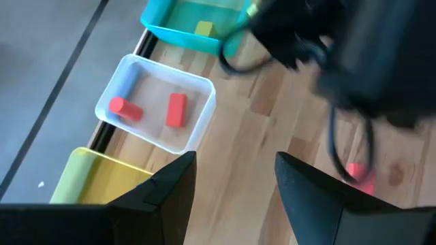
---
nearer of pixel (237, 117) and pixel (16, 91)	pixel (237, 117)
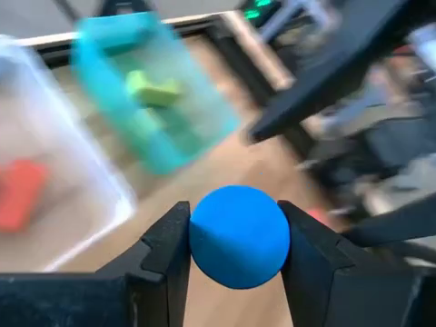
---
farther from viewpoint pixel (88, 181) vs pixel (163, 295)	pixel (88, 181)
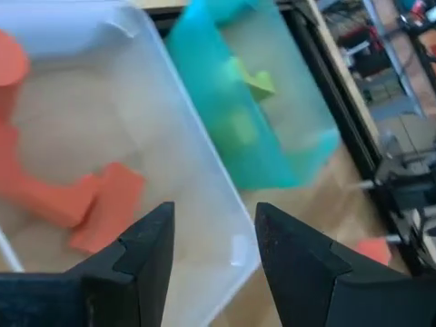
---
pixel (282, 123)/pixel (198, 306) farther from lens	pixel (282, 123)
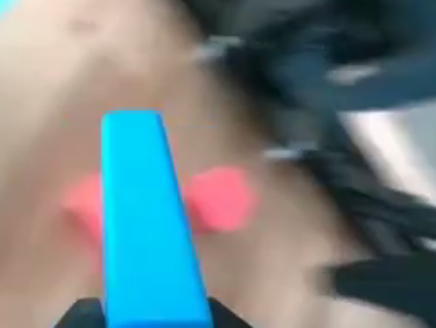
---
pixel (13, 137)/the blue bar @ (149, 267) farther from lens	pixel (13, 137)
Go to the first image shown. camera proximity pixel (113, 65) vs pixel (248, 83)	pixel (248, 83)
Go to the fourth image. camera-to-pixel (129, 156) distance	13 cm
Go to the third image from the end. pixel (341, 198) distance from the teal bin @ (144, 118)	40 cm
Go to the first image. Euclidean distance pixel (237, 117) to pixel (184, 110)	10 cm
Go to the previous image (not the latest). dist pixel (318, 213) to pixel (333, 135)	11 cm
